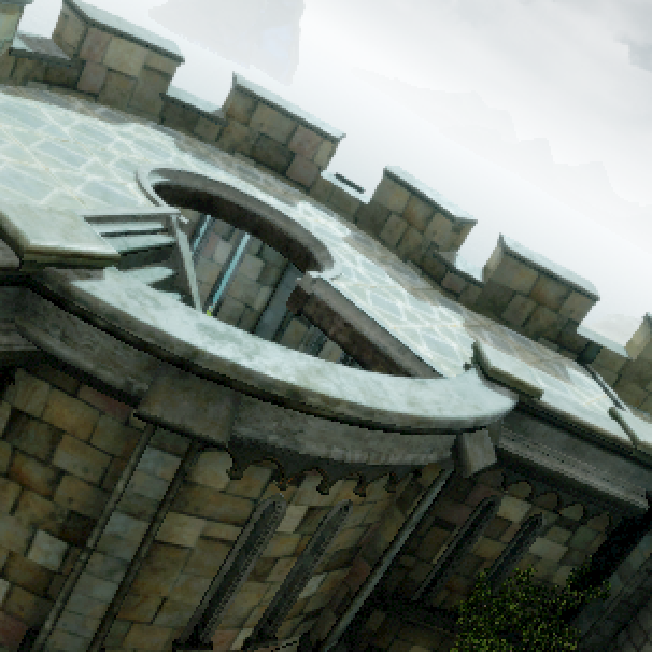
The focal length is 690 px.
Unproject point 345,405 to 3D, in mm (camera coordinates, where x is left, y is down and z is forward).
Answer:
(-223, 832, 7154)

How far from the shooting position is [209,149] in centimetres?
1474

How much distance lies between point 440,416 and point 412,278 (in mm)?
6032

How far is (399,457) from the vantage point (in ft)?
26.8

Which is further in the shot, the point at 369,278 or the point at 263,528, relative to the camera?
the point at 369,278

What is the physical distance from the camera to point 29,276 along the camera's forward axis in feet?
21.7

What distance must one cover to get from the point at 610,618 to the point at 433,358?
5594 millimetres

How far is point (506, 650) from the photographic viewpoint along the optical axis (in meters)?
12.5

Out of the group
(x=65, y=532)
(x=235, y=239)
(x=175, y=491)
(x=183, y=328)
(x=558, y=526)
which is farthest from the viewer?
(x=235, y=239)

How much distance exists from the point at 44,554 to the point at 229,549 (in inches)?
80.8

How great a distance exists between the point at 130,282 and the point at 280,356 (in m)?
1.69

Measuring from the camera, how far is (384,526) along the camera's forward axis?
9.64 meters

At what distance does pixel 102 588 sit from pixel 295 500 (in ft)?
7.59

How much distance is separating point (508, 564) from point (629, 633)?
2.23 m

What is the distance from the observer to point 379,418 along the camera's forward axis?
7.41m

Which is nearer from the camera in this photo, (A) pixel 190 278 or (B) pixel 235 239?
(A) pixel 190 278

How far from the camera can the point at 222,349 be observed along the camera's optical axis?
683 cm

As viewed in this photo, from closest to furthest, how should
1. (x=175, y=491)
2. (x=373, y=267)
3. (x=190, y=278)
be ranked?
1. (x=175, y=491)
2. (x=190, y=278)
3. (x=373, y=267)

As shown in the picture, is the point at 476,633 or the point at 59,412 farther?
the point at 476,633

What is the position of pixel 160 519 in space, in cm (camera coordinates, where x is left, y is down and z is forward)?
(173, 206, 748)

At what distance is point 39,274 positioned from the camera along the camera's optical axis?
21.6 feet

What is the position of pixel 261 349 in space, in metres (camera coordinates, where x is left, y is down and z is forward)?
(0.65, 0.25, 7.24)

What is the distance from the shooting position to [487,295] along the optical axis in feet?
44.8
